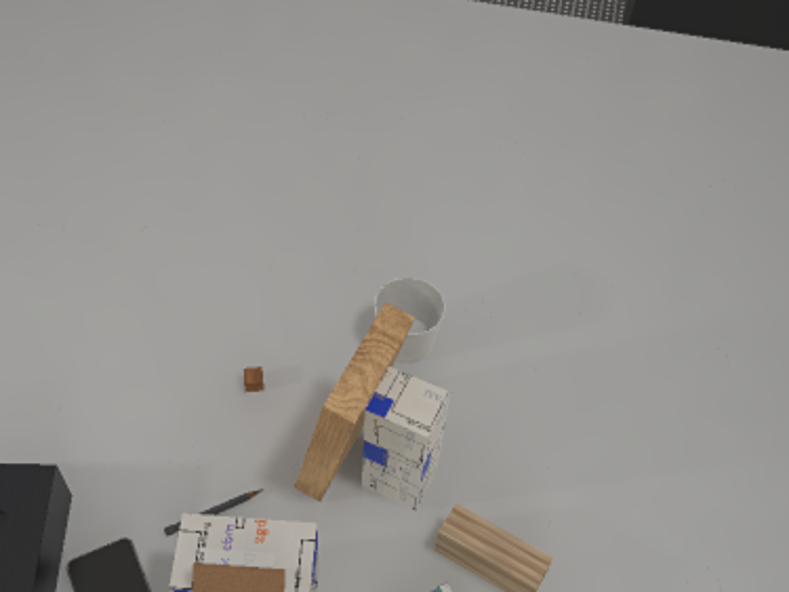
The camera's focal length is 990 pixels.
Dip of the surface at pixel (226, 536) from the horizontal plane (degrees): 0
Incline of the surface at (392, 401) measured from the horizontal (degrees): 0
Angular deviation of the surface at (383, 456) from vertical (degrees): 0
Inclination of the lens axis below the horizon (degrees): 53
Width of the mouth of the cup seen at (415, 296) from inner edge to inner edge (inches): 3
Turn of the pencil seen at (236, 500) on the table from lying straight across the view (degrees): 28
